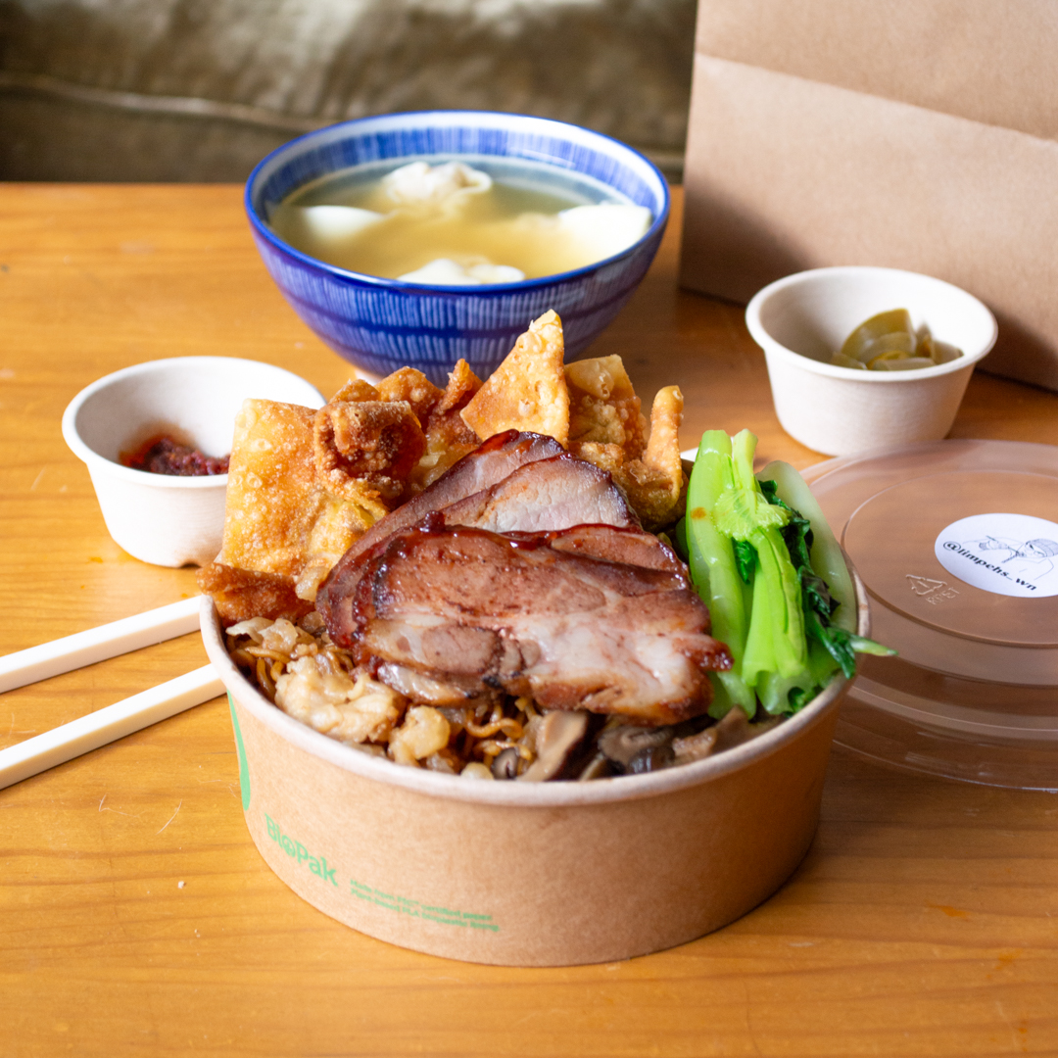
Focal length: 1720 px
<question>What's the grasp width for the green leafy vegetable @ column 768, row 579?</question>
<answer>3.2 centimetres</answer>
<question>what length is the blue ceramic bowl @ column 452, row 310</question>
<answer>12.5 centimetres</answer>
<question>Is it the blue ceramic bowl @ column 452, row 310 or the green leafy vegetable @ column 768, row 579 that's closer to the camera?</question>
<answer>the green leafy vegetable</answer>
